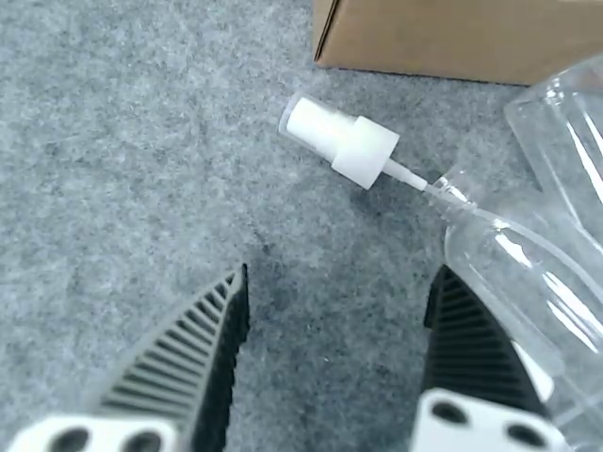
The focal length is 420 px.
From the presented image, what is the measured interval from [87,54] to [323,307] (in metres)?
0.123

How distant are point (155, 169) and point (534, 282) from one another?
0.137m

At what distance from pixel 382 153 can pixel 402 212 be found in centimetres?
2.6

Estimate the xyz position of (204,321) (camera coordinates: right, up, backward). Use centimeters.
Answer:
(-2.4, -2.2, -10.4)

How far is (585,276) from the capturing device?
149mm

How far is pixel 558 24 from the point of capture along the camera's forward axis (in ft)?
0.427

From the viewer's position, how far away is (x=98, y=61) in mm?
152

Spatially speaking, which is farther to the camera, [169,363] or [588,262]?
[588,262]

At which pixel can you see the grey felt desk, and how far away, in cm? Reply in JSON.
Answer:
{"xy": [114, 141], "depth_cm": 14.8}

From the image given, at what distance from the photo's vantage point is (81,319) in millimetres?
136

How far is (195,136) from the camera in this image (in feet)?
0.494

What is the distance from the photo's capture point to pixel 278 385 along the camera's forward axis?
13.8 cm

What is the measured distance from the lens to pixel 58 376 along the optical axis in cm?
13.2

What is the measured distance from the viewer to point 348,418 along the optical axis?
0.138 metres

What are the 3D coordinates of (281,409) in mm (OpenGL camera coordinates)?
(-6, -58, -137)
